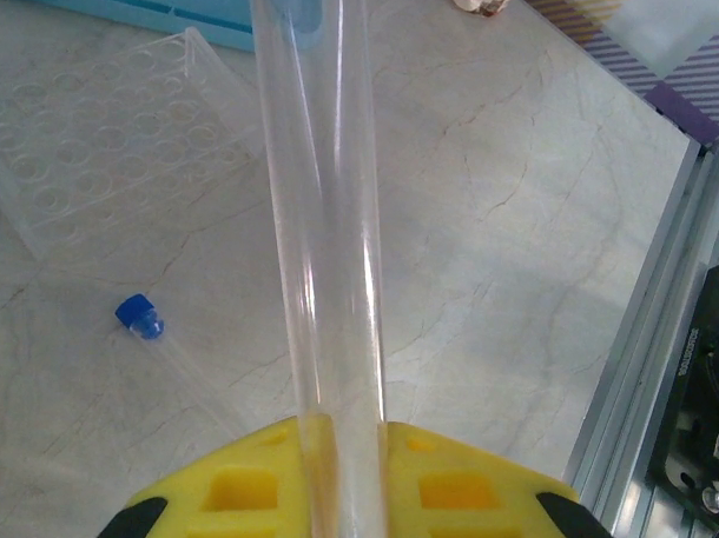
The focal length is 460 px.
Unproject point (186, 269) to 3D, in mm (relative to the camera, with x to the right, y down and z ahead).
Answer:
(-91, 0, 240)

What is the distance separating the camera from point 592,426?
0.284 m

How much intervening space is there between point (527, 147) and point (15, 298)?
350mm

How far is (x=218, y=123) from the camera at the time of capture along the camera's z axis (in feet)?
0.925

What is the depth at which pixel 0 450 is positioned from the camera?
0.604 ft

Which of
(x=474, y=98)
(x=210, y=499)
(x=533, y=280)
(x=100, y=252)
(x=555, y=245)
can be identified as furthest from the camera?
(x=474, y=98)

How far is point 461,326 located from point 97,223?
211 millimetres

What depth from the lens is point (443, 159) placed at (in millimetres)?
333

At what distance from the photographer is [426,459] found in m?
0.073

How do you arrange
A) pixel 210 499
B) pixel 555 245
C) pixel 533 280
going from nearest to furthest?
pixel 210 499, pixel 533 280, pixel 555 245

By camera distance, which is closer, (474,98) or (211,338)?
(211,338)

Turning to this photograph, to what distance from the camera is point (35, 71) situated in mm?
256

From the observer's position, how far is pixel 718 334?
33.8 centimetres

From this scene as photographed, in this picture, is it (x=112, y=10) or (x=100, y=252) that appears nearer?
(x=100, y=252)

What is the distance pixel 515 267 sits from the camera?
1.030ft

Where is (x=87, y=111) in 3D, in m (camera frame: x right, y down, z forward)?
(-0.154, -0.090, 0.256)

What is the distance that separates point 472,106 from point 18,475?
14.24 inches

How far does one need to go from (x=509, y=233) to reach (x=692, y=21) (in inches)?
13.36

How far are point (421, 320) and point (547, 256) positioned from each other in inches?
4.59

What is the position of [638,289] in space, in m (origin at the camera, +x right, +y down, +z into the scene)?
(0.207, 0.015, 0.346)

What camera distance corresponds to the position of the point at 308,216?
0.250m

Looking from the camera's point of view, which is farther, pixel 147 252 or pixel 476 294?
pixel 476 294

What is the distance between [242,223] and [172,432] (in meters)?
0.116
